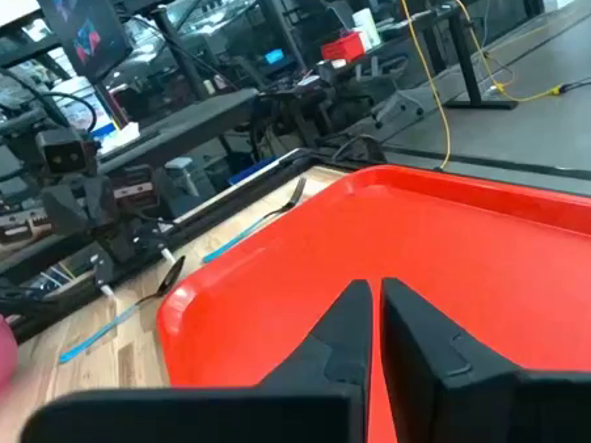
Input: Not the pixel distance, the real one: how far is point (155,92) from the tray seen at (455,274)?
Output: 3526 mm
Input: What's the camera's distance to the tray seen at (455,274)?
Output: 357 mm
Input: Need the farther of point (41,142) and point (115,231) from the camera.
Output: Point (115,231)
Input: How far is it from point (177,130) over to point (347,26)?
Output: 2309 mm
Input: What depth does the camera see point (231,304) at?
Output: 495 mm
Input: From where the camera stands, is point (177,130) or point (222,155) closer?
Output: Point (177,130)
